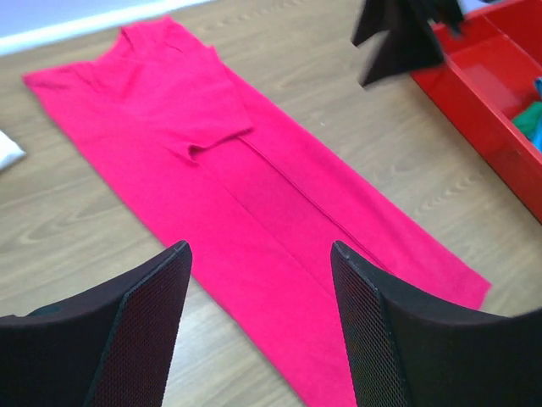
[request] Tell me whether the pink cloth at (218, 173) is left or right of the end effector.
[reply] left
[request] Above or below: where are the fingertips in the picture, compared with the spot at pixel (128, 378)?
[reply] above
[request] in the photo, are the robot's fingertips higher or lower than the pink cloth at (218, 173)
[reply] lower
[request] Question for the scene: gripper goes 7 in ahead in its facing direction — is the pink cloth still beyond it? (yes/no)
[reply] yes
